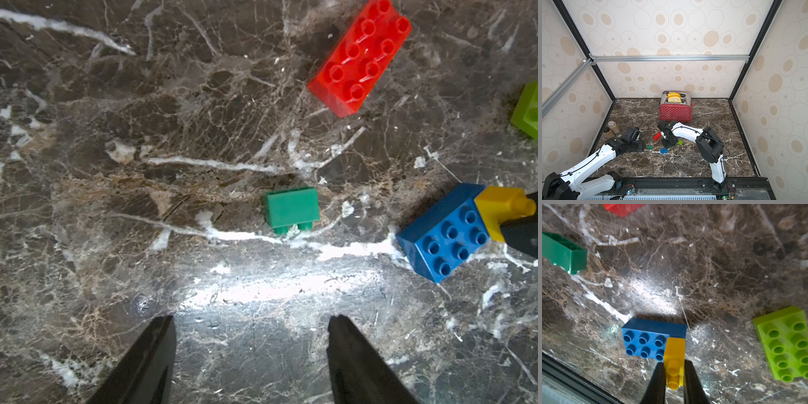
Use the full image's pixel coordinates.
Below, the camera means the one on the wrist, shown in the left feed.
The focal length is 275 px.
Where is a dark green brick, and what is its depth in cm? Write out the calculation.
Pixel: (289, 206)
Edge pixels: (265, 215), (318, 207)
Span in pixels = sqrt((318 - 265)^2 + (215 - 207)^2) = 54 px
Actual span ≈ 3.4 cm
Distance = focal length * actual span / span in pixels = 275 * 3.4 / 54 = 17.3 cm
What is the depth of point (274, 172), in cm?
18.0
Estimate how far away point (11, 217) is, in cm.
15.7
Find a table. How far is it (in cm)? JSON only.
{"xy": [31, 140], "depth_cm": 15.6}
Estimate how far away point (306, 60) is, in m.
0.180
